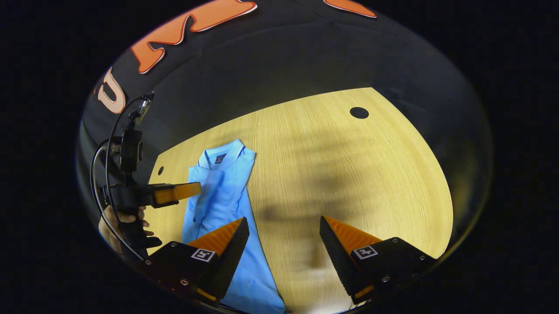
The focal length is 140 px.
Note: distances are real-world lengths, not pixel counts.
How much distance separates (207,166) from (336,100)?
18.30 inches

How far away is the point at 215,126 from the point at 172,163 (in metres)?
0.274

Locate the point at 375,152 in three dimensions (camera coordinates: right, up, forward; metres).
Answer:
(0.205, 0.020, 0.250)

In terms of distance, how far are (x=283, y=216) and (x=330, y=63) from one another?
0.448 meters

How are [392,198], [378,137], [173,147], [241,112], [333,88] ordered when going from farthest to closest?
[173,147]
[241,112]
[333,88]
[378,137]
[392,198]

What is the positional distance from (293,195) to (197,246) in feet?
0.667

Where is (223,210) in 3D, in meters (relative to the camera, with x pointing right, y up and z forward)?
(-0.130, -0.129, 0.283)

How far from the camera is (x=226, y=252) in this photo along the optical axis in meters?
0.076

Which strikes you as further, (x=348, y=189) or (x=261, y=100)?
(x=261, y=100)

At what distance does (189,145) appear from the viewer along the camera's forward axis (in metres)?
0.509

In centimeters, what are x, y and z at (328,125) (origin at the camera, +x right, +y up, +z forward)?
(12.4, 10.1, 33.5)

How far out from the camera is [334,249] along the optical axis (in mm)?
85

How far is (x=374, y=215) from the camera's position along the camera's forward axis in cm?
18.4

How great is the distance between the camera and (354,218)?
0.194m

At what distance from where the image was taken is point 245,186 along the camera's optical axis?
0.982 feet

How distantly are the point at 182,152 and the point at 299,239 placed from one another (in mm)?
574

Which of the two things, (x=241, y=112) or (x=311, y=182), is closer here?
(x=311, y=182)

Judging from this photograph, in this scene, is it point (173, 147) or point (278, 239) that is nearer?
point (278, 239)

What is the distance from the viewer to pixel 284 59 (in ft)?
0.891

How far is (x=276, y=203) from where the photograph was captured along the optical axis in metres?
0.258

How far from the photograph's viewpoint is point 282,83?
1.192 ft

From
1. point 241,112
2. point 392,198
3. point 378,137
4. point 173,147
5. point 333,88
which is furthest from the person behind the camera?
point 173,147

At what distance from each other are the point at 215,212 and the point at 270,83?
421 millimetres
